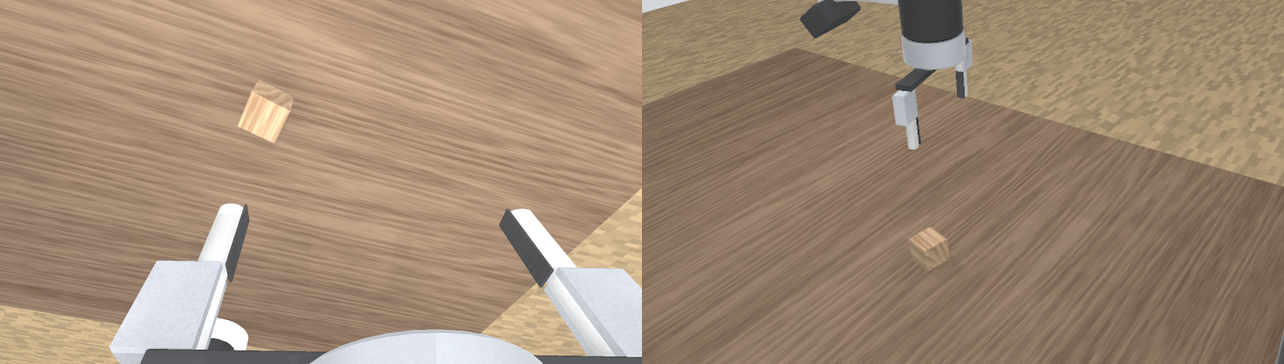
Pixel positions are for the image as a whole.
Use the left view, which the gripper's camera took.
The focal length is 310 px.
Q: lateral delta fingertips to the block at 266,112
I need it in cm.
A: Around 6.3 centimeters left.
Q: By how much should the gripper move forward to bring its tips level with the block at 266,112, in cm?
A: About 11.0 centimeters.
